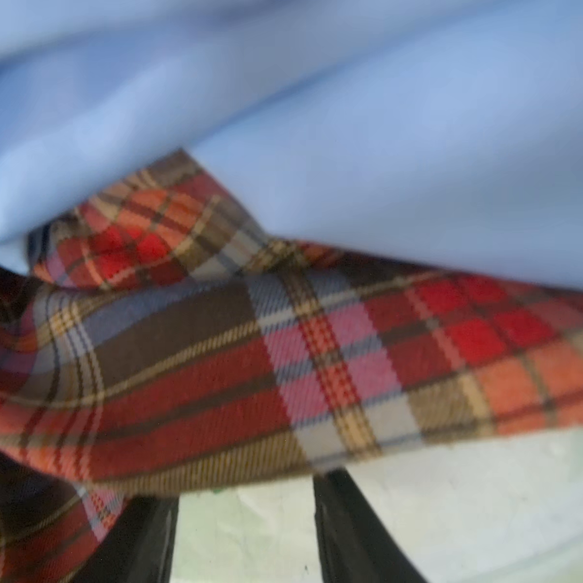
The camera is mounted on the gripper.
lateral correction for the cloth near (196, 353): Left.
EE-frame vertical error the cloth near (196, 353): Up: 45 millimetres.
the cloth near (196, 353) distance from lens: 67 millimetres.
